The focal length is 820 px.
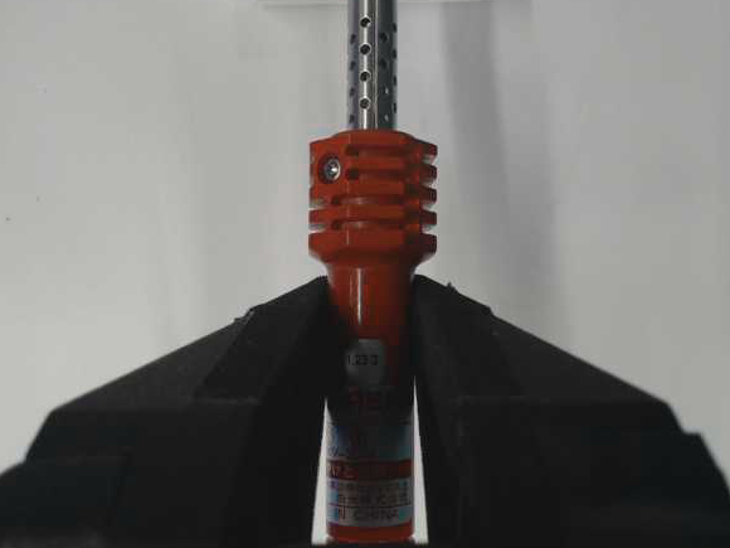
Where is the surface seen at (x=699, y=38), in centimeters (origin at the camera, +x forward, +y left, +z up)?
(21.0, -8.6, 6.1)

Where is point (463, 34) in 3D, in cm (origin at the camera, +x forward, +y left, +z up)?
(20.4, -2.5, 6.0)

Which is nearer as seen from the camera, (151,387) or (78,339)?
(151,387)

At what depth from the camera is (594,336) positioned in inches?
8.63

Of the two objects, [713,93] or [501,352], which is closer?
[501,352]

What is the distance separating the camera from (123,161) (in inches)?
7.99

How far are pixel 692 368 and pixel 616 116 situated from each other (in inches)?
2.84

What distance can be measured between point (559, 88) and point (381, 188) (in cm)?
8.6

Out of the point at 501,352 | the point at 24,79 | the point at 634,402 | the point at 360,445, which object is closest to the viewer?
the point at 634,402

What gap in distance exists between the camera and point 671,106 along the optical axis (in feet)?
0.69

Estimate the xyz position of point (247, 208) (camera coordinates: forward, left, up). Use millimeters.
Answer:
(207, 30, 17)

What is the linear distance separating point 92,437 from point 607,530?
0.05m

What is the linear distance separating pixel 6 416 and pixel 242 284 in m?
0.07

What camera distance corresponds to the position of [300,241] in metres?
0.21

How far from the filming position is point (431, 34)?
204 mm

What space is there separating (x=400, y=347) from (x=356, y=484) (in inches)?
0.99

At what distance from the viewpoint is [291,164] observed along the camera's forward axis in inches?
8.12

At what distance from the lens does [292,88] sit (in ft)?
0.67

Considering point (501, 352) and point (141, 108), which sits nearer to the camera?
point (501, 352)

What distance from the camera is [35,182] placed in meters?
0.20

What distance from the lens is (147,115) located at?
0.20 m

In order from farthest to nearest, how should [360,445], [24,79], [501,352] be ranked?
[24,79]
[360,445]
[501,352]
